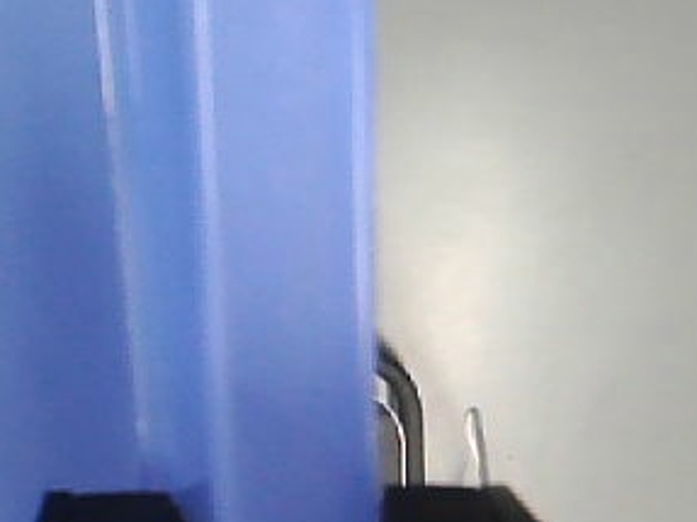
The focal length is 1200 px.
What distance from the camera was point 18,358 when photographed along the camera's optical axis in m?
0.154

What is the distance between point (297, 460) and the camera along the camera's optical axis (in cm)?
10.0

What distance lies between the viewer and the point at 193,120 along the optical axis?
0.316 feet

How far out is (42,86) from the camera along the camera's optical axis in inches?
5.70

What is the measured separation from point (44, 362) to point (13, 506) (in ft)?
0.066

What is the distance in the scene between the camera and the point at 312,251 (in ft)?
0.322

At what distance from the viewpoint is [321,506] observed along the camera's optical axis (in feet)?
0.325

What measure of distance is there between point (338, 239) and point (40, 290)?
6.6cm

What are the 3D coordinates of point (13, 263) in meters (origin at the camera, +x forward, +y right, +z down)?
(0.151, -0.043, 0.000)

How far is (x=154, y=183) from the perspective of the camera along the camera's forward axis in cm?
13.5

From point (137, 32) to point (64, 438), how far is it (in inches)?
2.14

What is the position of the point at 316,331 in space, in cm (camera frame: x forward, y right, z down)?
(10.0, -0.3, 0.6)

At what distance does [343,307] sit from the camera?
101 mm

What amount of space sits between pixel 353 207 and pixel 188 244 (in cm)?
1.6

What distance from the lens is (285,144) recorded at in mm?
96

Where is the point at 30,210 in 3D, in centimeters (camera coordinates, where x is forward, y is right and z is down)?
(14.9, -4.0, -0.6)
